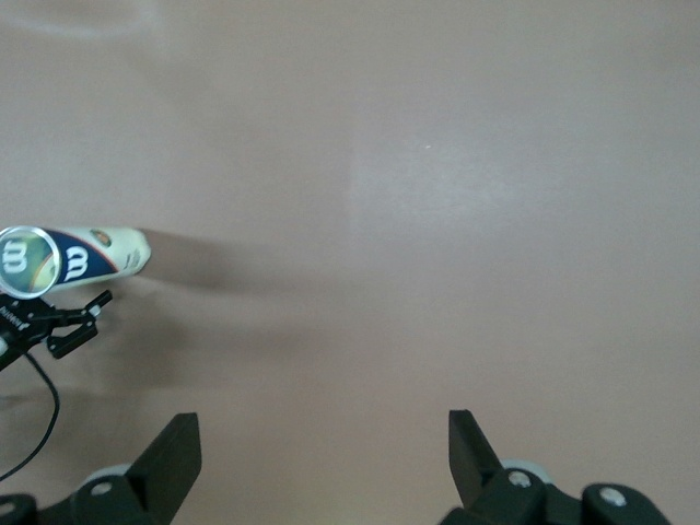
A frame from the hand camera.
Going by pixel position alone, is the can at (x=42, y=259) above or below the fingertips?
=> above
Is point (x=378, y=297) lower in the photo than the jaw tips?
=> no
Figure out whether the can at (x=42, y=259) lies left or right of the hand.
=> left
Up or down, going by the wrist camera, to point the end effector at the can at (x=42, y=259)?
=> up
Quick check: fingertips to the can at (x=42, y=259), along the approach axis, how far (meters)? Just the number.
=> 0.266
